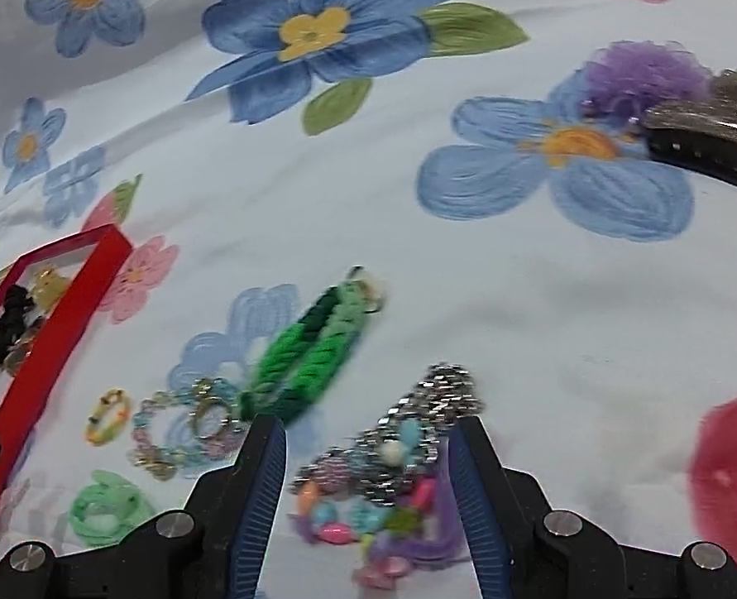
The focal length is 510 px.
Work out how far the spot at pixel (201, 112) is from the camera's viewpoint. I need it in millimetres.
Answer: Close to 441 millimetres.
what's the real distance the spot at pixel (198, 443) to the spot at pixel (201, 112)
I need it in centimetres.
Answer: Best guess: 33.4 centimetres.
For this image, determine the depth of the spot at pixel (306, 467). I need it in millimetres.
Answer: Depth: 195 millimetres.
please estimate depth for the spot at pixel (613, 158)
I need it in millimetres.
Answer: Close to 237 millimetres.
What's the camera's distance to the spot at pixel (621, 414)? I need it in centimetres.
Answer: 15.4 centimetres.
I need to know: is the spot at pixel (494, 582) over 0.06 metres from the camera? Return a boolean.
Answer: True
